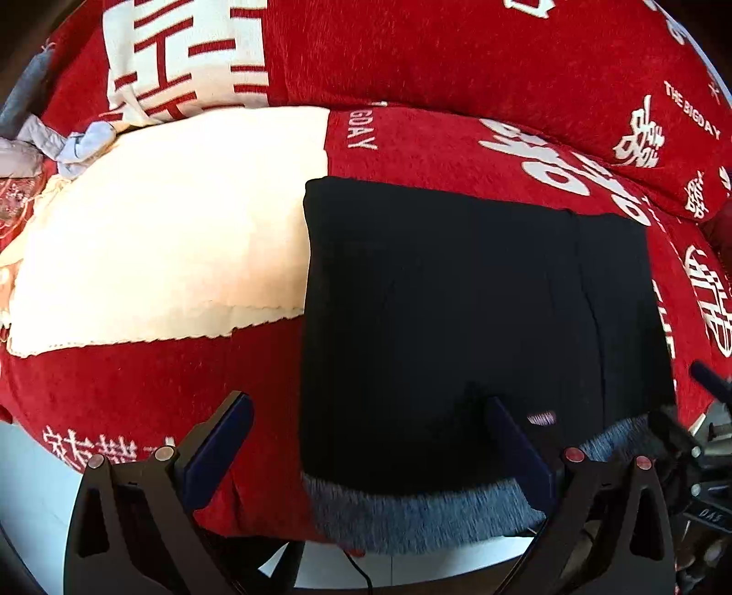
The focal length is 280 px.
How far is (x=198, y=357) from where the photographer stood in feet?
0.591

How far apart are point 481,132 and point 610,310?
32.6cm

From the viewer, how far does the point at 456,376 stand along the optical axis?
0.397 feet

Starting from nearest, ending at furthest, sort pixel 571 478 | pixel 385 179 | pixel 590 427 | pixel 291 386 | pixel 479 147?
pixel 571 478, pixel 590 427, pixel 291 386, pixel 385 179, pixel 479 147

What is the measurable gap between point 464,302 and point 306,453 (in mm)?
107

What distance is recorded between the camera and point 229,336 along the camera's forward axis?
0.619ft

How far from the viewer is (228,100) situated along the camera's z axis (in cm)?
31.1

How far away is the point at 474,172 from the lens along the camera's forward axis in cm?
26.5

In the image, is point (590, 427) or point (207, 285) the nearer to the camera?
point (590, 427)

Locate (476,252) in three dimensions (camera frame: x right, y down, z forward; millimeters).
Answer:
(58, -32, 141)

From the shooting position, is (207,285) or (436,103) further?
(436,103)

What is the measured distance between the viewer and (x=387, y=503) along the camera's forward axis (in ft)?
0.338

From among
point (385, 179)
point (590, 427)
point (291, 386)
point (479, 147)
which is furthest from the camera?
point (479, 147)

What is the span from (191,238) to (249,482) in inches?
8.13

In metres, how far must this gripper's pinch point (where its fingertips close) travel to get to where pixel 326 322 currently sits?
0.035

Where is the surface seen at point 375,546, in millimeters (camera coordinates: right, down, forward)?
(4, 111, 100)

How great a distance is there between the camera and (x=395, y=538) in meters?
0.099

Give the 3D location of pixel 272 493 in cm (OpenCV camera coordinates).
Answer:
(-6.4, 12.1, 15.4)

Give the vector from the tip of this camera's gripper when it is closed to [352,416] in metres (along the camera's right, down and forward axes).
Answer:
(-0.007, 0.011, -0.012)

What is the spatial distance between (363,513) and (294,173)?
0.283 metres

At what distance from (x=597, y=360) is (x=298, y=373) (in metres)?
0.188

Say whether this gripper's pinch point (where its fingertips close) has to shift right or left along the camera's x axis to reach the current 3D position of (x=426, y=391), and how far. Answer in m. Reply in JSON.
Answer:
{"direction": "right", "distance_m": 0.026}

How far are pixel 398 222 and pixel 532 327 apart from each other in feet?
0.296

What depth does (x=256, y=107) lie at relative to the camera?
1.097ft

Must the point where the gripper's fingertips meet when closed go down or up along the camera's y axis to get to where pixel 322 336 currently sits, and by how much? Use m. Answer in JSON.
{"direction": "up", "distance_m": 0.023}

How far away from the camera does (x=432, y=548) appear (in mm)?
96

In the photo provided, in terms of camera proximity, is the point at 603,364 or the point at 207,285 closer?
the point at 603,364
